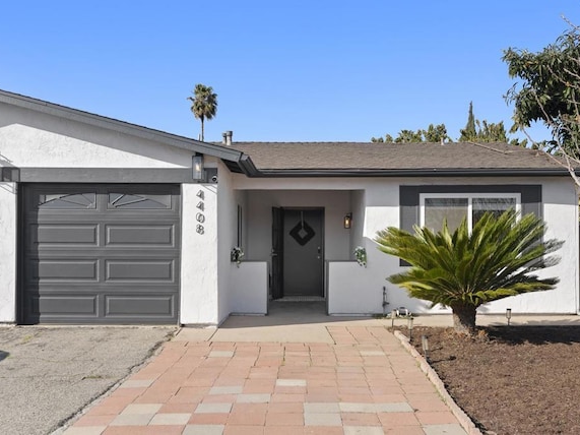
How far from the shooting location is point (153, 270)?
841 cm

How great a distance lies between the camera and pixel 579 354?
6346 millimetres

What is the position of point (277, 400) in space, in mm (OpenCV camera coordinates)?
(-114, 1726, 4890)

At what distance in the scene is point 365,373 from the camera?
19.2 feet

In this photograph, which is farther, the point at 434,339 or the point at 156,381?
the point at 434,339

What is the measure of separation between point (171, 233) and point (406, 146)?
20.9ft

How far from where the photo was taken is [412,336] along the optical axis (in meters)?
7.60

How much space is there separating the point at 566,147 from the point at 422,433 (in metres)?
9.25

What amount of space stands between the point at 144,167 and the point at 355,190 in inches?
173

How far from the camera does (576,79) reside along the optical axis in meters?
9.72

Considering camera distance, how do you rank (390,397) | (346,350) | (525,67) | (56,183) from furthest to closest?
(525,67)
(56,183)
(346,350)
(390,397)

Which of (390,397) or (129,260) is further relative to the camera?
(129,260)

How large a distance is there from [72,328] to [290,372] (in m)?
4.17

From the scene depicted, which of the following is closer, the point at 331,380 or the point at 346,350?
the point at 331,380

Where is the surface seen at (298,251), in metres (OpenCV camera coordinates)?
(0.20, 0.82, 12.51)

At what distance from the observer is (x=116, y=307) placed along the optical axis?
844cm

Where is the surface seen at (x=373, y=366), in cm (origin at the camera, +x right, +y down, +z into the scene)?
(99, 177, 615)

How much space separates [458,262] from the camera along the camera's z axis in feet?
21.9

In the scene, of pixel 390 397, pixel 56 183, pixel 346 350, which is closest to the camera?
pixel 390 397

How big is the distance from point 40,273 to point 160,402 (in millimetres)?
4707

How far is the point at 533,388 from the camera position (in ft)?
16.5

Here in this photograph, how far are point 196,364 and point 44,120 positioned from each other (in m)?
4.78

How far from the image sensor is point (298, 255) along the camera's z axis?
12499 millimetres
